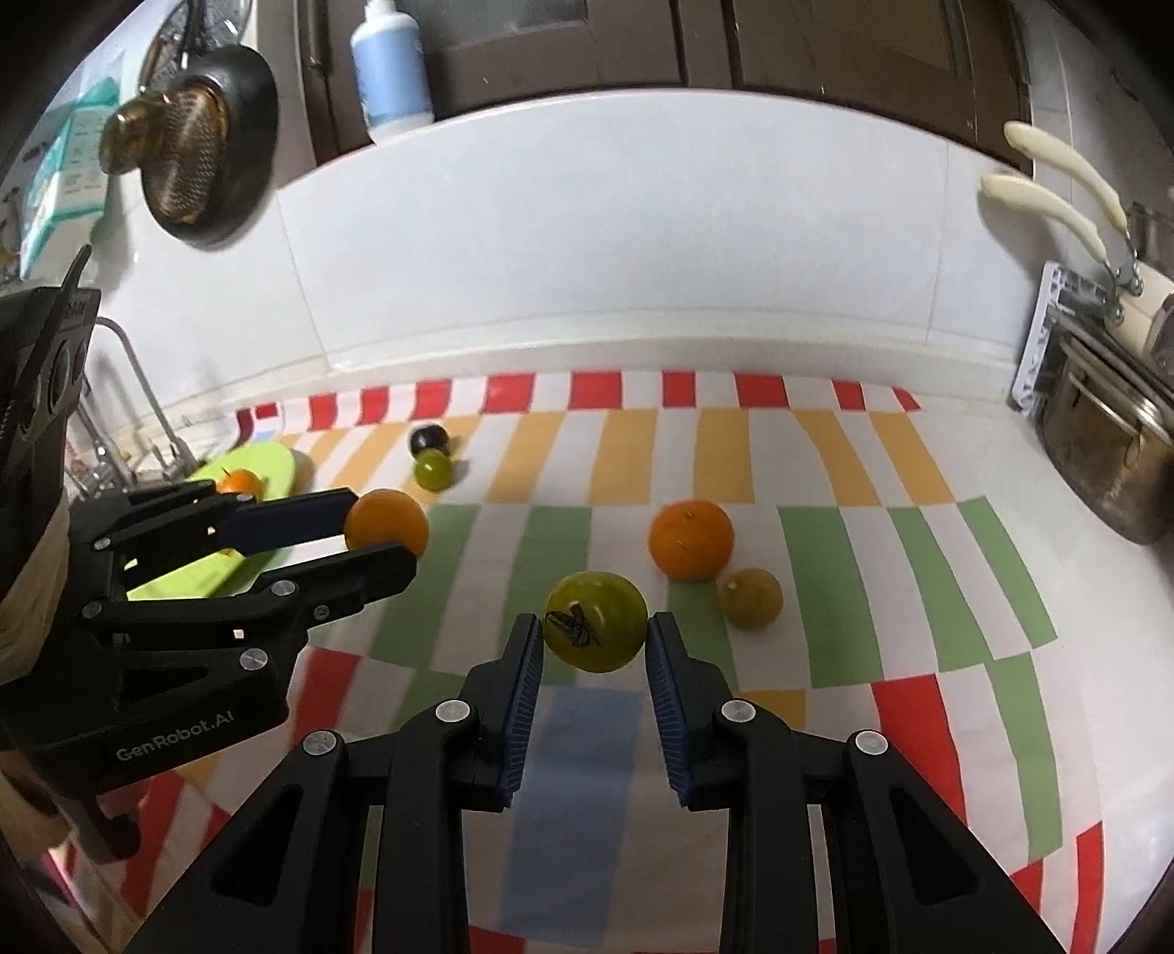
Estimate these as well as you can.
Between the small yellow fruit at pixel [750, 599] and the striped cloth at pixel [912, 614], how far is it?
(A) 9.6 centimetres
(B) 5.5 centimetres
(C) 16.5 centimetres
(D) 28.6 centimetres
A
